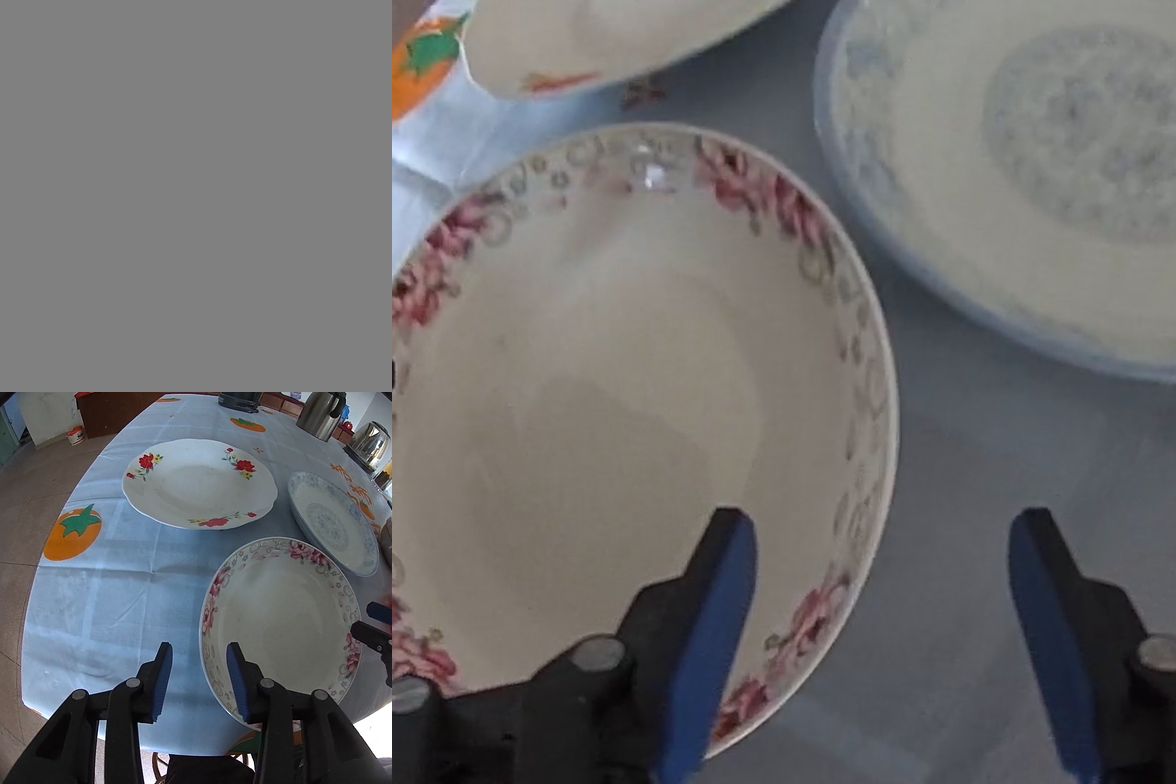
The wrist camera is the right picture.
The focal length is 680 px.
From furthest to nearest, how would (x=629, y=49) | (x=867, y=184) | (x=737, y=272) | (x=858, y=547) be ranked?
(x=629, y=49), (x=737, y=272), (x=867, y=184), (x=858, y=547)

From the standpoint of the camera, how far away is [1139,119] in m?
0.167

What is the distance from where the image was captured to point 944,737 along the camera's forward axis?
0.140 meters

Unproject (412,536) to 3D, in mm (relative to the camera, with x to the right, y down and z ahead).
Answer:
(-118, 46, 185)

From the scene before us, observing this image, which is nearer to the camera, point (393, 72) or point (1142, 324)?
point (1142, 324)

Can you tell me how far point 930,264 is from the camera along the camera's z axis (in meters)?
0.144

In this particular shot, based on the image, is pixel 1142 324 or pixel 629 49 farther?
pixel 629 49

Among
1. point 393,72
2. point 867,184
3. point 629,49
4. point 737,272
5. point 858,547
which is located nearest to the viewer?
point 858,547

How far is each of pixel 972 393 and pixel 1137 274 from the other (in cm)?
5.4

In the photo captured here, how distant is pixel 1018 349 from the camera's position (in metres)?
0.163

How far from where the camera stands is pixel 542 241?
8.01 inches

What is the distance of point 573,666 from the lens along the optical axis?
0.078m

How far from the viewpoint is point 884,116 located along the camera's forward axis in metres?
0.178

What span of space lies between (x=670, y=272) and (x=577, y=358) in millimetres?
38

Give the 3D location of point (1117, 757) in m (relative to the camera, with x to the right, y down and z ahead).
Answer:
(0.036, 0.042, 0.060)

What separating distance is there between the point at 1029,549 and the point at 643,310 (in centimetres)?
13.4

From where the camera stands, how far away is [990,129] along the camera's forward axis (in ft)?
0.585

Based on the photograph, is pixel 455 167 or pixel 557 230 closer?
pixel 557 230

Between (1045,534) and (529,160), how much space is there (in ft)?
0.585

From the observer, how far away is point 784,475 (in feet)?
0.544

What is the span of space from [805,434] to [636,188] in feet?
0.300

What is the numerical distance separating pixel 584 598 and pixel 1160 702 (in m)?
0.147

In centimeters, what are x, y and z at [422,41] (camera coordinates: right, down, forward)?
(-21.4, -19.2, 30.4)
